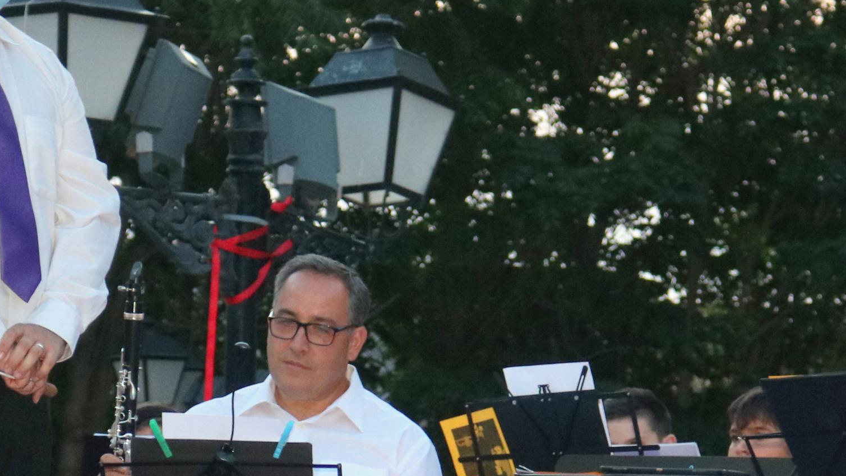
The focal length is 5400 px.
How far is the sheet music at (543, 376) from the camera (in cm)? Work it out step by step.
Edges: (505, 381), (592, 375)
Physical size: about 26.6 cm
Apparent size = sqrt((592 - 505)^2 + (381 - 375)^2) = 87 px
Depth = focal length * physical size / apparent size = 5400 * 26.6 / 87 = 1651.0 cm
